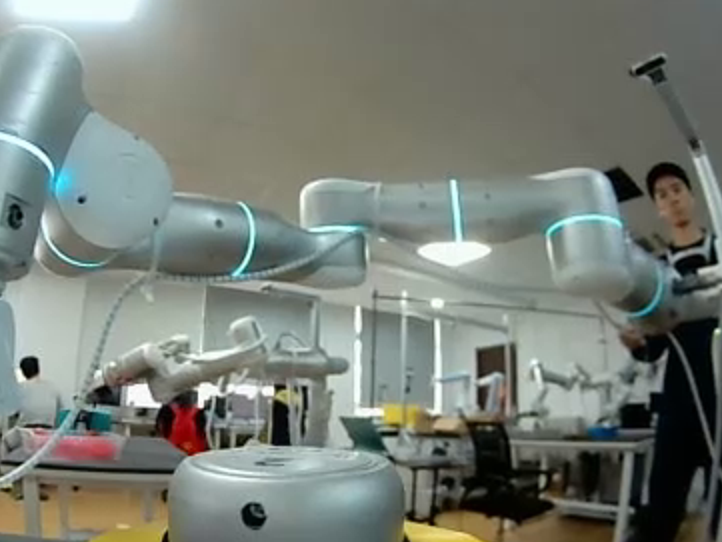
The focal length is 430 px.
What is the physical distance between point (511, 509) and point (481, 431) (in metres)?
0.61

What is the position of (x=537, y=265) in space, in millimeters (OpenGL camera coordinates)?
(1980, 130, -4489)

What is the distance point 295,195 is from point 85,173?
3203 mm

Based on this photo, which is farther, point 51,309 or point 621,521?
point 51,309

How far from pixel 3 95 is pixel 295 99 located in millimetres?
2331

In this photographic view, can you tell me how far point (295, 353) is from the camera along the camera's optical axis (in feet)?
6.05

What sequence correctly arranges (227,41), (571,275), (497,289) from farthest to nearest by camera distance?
(497,289), (227,41), (571,275)

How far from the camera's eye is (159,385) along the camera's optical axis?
1340 mm

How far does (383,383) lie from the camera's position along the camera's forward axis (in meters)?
5.02

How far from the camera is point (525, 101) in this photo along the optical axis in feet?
7.42

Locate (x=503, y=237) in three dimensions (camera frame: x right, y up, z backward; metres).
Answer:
(0.215, 0.057, -0.618)

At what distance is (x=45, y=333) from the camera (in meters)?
3.46

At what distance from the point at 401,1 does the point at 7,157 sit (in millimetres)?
1944

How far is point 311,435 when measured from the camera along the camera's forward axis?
2057 mm

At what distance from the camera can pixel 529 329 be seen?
5438 millimetres

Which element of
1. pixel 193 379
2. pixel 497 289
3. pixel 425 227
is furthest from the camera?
pixel 497 289

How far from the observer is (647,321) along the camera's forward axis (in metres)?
0.69

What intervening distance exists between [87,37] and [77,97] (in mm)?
2053

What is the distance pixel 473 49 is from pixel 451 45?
0.12 metres

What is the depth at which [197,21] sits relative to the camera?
169.3 cm

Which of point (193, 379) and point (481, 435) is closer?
point (193, 379)

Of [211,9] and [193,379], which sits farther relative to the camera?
[211,9]

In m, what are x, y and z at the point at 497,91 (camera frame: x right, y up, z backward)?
(0.807, 1.060, -2.221)
